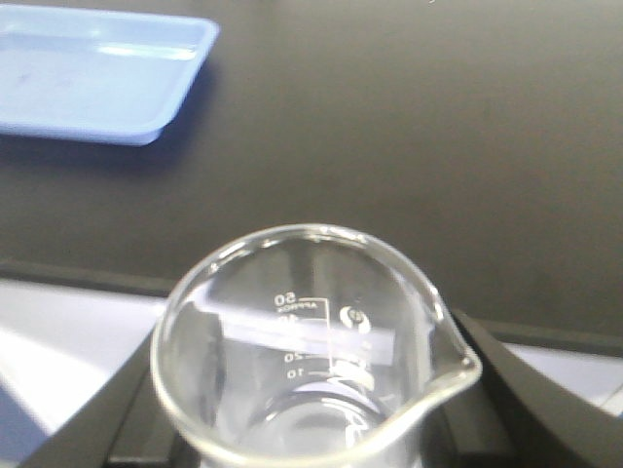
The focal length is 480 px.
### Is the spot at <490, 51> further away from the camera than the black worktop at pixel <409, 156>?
Yes.

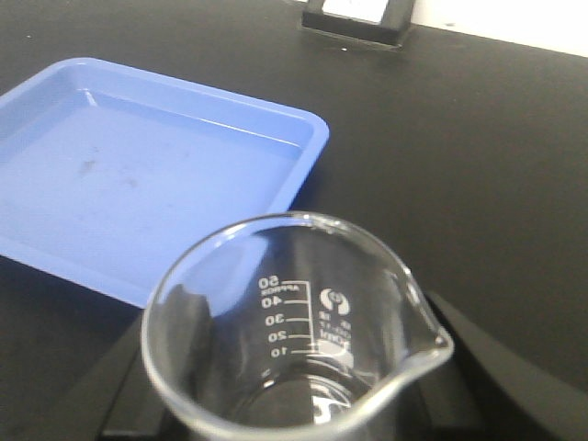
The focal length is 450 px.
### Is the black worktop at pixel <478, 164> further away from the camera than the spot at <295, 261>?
Yes.

